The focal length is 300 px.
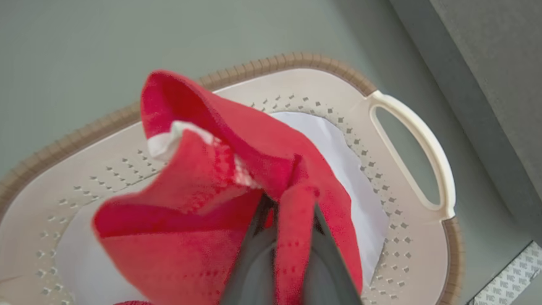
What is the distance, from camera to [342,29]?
18.54 inches

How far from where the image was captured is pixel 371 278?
0.937 ft

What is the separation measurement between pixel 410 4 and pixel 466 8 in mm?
77

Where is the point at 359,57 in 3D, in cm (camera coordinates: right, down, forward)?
(13.5, -14.5, 46.1)

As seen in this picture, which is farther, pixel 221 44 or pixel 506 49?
pixel 221 44

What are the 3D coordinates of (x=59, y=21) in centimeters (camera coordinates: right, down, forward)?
(-26.4, -16.4, 38.3)

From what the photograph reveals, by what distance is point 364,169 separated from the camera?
29.0 cm

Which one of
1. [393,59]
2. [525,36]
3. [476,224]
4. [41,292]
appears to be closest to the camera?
[41,292]

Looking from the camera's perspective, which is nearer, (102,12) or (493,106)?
(493,106)

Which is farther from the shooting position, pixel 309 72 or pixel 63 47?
pixel 63 47

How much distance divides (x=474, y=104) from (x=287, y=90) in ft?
0.766

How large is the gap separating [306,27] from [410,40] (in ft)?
0.555

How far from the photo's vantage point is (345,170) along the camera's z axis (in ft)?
1.013

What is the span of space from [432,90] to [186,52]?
1.186 ft

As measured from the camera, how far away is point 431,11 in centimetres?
34.7

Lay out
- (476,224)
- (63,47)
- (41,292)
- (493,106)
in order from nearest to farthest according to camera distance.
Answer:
(41,292) < (493,106) < (63,47) < (476,224)

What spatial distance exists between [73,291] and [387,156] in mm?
280

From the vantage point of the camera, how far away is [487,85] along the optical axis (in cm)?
31.9

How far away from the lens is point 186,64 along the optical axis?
40.2cm

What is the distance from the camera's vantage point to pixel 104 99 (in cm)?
36.8

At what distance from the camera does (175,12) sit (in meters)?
0.419

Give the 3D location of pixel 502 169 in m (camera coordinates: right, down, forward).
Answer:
(0.276, 0.020, 0.344)

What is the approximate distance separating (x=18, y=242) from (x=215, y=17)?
0.355 m
